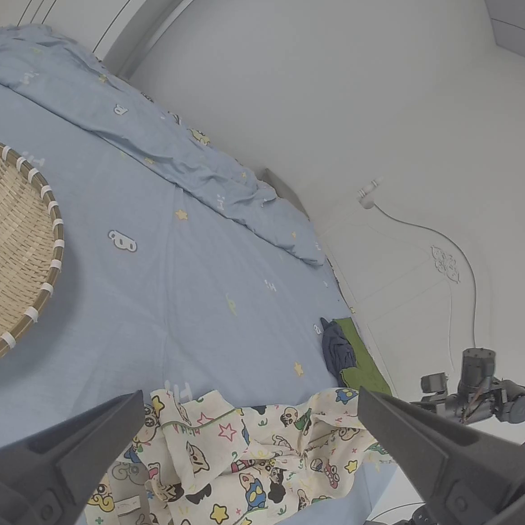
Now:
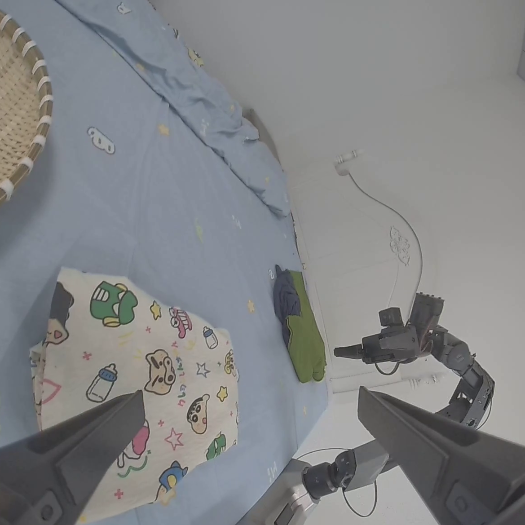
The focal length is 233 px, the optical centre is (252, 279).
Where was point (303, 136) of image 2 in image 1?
[321, 180]
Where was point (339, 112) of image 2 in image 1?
[348, 148]
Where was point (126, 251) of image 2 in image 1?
[159, 342]
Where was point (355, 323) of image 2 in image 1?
[421, 359]
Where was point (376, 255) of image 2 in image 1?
[423, 281]
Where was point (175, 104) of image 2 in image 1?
[188, 187]
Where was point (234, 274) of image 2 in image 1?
[276, 339]
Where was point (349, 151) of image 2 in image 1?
[368, 182]
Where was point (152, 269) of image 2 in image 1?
[187, 354]
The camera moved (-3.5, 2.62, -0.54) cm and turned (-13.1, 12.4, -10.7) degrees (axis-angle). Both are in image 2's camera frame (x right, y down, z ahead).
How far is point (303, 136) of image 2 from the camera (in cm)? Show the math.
In image 1: (321, 180)
Lens distortion: too large to triangulate
Depth by eye ≈ 162.2 cm
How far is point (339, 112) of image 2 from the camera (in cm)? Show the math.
In image 1: (348, 148)
Lens distortion: too large to triangulate
Depth by eye ≈ 150.1 cm
